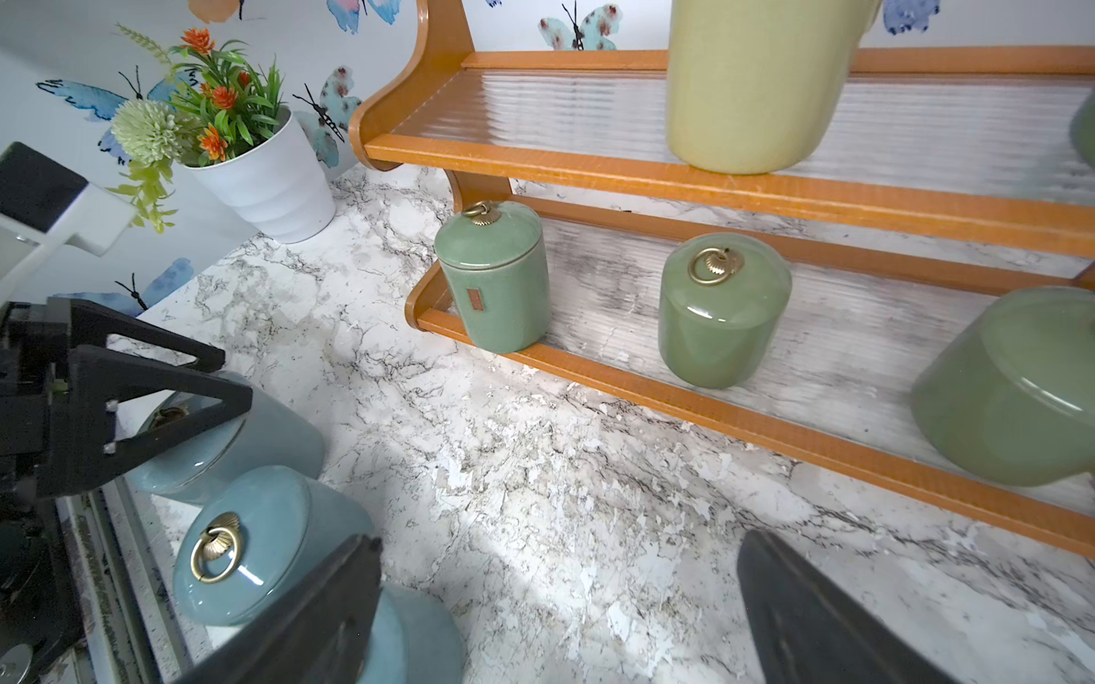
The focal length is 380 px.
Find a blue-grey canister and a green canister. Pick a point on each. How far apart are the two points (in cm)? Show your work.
Blue-grey canister: at (268, 435), depth ~ 26.2 cm
Green canister: at (724, 274), depth ~ 22.1 cm
Gap in the image plane ~ 31.0 cm
Depth gap = 26.2 - 22.1 = 4.1 cm
Total distance = sqrt(gap in the image plane**2 + depth gap**2) = sqrt(31.0**2 + 4.1**2) = 31.3 cm
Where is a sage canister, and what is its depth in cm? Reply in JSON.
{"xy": [762, 58], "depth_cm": 14.8}
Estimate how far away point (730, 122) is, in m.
0.168
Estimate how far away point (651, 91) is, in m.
0.255
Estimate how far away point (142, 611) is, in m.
0.281
